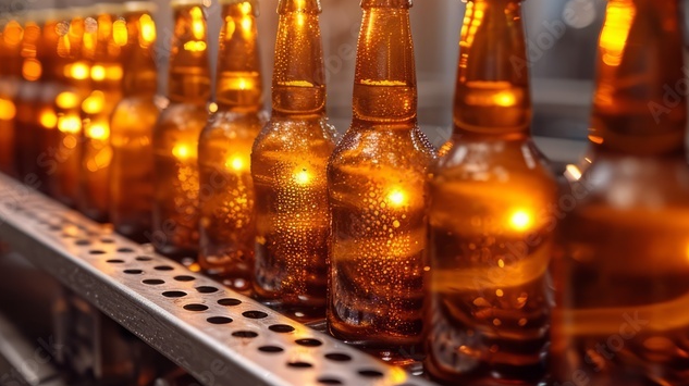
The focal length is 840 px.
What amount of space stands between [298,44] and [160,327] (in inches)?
12.0

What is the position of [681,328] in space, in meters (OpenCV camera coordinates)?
(0.22, 0.09, 0.57)

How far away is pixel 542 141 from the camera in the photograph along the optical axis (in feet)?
8.96

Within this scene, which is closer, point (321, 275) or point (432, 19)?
point (321, 275)

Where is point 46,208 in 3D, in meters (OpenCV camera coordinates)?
(-0.48, 0.02, 1.31)

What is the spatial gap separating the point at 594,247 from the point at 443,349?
6.3 inches

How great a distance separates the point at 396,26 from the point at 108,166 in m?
0.64

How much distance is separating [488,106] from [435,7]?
14.1ft

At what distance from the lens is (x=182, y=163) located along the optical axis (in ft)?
3.46

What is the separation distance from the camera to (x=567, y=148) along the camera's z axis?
2.55m

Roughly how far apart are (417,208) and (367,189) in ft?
0.16

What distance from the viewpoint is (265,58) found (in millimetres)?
3474

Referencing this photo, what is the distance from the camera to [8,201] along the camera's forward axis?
4.46ft

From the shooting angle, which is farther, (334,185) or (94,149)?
(94,149)

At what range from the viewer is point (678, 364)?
0.58 metres

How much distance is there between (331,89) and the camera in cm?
360

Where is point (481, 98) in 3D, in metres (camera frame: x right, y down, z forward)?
(0.10, -0.07, 0.65)

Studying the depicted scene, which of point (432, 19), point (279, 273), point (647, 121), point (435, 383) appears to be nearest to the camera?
point (647, 121)

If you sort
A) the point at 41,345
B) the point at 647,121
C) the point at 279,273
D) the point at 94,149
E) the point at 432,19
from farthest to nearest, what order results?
the point at 432,19 > the point at 41,345 > the point at 94,149 > the point at 279,273 > the point at 647,121

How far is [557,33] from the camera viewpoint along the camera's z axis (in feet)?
17.9

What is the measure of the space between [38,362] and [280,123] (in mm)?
816

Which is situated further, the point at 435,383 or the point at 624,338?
the point at 435,383

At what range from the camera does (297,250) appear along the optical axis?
845 mm
